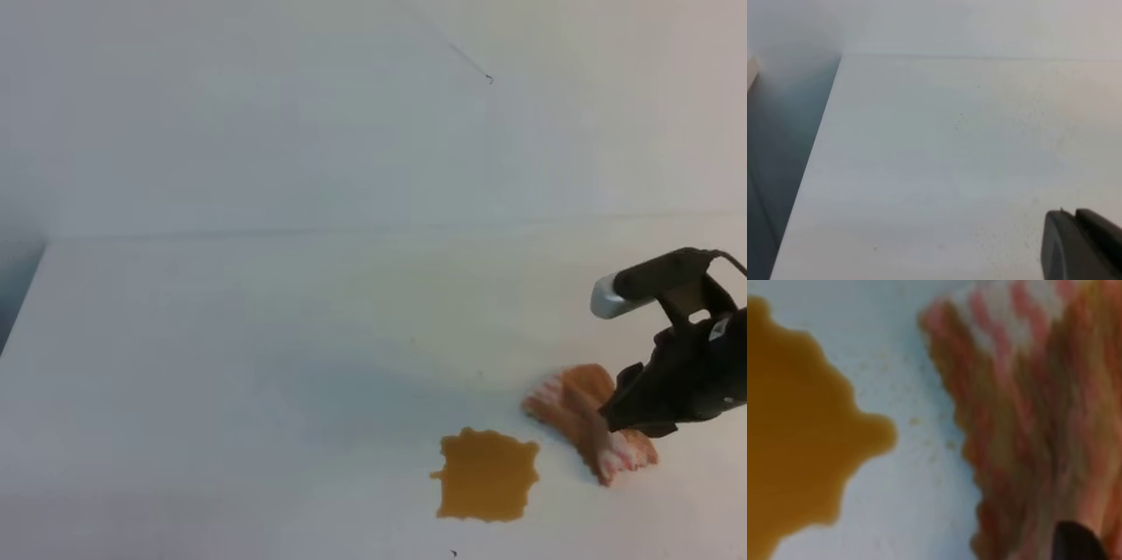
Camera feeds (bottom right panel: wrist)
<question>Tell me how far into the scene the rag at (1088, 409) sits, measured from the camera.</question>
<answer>It's 15.6 centimetres away.</answer>
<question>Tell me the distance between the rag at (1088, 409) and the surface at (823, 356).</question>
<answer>About 9.3 centimetres apart.</answer>
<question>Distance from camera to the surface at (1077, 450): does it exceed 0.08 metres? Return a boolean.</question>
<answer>true</answer>
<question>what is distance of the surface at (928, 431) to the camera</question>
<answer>The surface at (928, 431) sits about 19.3 centimetres away.</answer>
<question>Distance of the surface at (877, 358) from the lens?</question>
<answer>The surface at (877, 358) sits about 19.5 centimetres away.</answer>
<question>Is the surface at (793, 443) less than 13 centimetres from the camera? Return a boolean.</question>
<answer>false</answer>
